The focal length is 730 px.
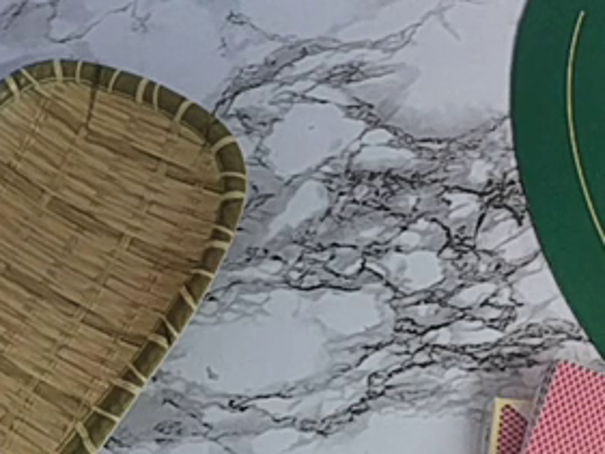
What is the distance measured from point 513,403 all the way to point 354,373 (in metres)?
0.081

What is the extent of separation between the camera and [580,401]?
12.51 inches

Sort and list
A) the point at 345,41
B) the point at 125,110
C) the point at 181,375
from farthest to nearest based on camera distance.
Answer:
the point at 345,41, the point at 125,110, the point at 181,375

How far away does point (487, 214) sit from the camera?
15.44 inches

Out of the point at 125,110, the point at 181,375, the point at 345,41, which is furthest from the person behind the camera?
the point at 345,41

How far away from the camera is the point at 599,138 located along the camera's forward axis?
1.332 feet

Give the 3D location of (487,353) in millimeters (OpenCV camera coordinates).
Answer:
(94, 67, 364)

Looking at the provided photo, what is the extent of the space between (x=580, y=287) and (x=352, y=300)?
124mm

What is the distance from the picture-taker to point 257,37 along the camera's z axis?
0.434 meters

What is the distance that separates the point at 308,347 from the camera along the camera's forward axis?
1.206 feet

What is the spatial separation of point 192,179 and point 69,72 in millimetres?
96

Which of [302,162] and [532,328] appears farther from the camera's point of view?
[302,162]

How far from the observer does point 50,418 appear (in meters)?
0.330

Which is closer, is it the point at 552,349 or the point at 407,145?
the point at 552,349

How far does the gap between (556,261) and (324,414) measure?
0.490 ft

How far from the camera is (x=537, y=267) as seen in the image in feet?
1.246

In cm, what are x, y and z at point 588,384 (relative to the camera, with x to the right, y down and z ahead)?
(13.4, 7.7, 32.1)

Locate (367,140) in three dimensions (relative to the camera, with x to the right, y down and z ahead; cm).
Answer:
(3.7, -4.9, 40.8)

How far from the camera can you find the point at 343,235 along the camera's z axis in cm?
38.9

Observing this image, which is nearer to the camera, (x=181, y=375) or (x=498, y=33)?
(x=181, y=375)

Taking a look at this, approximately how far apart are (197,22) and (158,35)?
0.084ft

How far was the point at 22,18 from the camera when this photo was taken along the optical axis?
44.1 centimetres

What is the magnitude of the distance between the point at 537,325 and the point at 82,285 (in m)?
0.239
